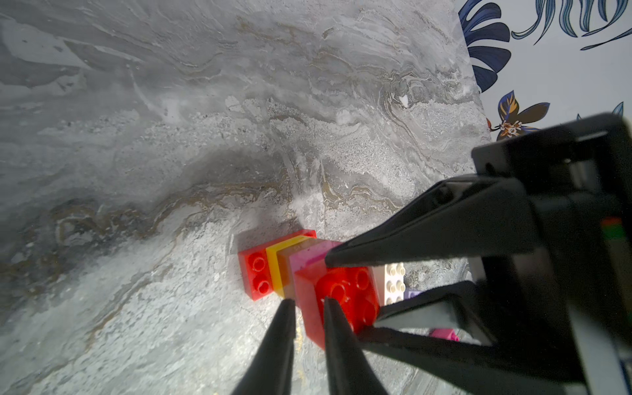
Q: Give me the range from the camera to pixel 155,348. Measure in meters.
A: 0.140 m
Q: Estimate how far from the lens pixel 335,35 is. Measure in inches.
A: 10.0 in
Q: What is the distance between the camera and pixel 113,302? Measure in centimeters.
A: 13.1 cm
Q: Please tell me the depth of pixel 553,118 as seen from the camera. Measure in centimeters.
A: 45.5 cm
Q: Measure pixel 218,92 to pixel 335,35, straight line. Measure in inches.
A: 6.3 in
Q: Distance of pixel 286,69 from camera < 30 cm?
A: yes
